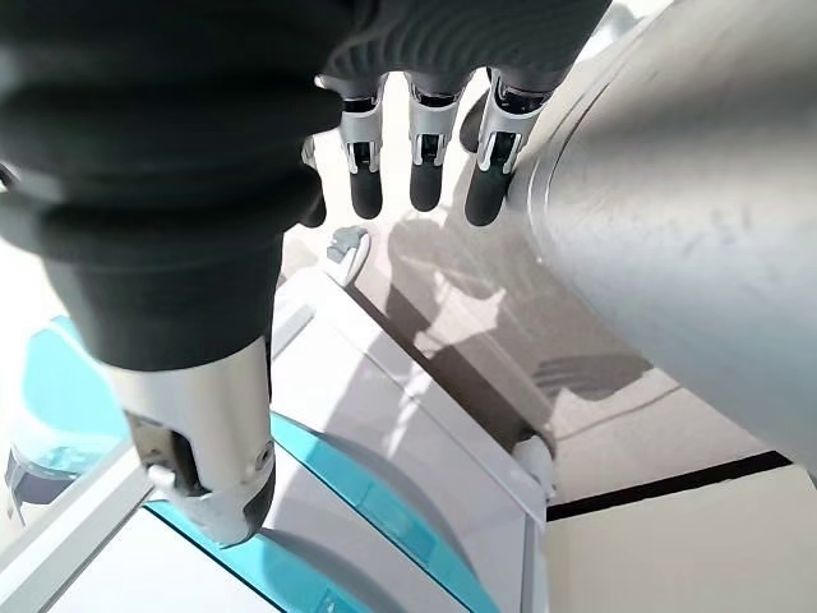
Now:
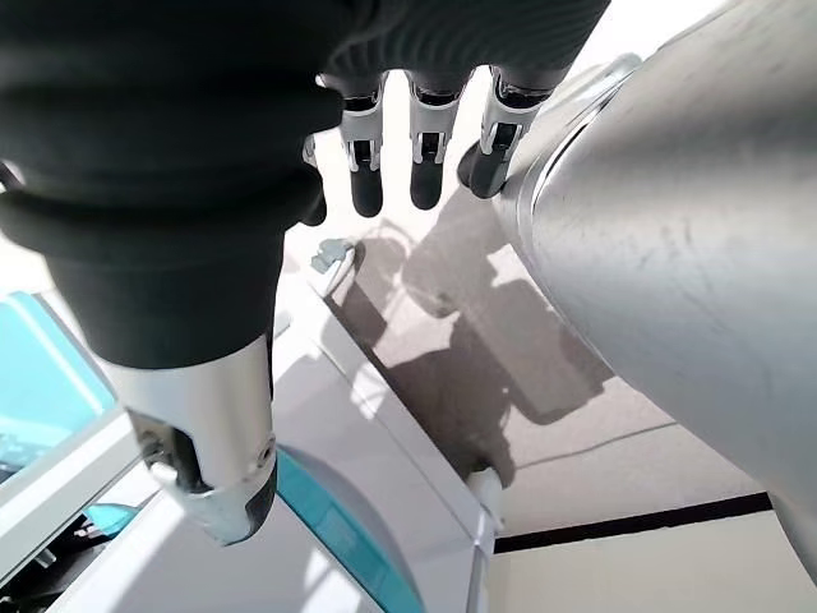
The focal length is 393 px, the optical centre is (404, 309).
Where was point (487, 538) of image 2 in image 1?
[538, 506]
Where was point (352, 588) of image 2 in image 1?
[408, 567]
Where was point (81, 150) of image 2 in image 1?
on the gripper
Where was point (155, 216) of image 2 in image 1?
on the gripper
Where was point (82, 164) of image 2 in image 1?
on the gripper
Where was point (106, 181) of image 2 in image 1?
on the gripper
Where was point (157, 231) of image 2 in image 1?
on the gripper
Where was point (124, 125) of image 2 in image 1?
on the gripper
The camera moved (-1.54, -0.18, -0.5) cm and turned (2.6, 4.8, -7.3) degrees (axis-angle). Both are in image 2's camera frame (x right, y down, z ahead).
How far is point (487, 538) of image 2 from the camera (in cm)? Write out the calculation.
In image 1: (538, 506)
Lens distortion: small
Corrected for the turn = (538, 506) rotated by (-2.6, -4.8, 7.3) degrees = (478, 538)
Shift in x = 478 − 487 = -9 px, too small to triangulate
Depth by eye ≈ 73.6 cm
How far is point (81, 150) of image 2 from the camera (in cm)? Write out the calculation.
In image 1: it moves with the camera, so can't triangulate
Depth by eye ≈ 3.7 cm
